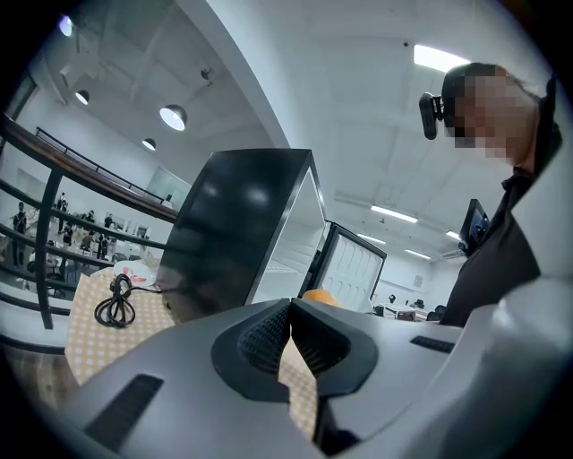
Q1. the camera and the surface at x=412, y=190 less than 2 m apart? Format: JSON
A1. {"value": false}

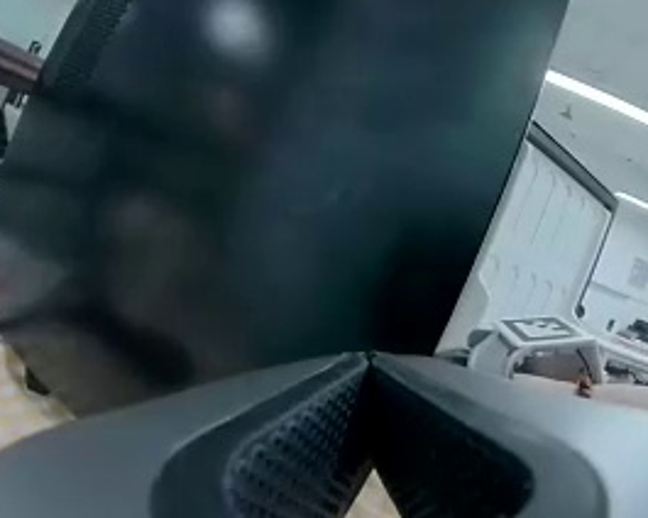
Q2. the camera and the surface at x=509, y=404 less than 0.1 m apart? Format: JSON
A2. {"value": true}

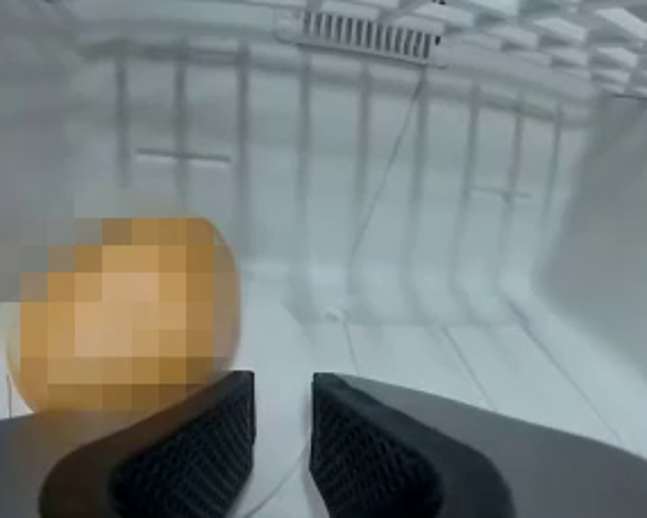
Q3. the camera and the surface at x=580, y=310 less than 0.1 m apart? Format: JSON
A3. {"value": false}

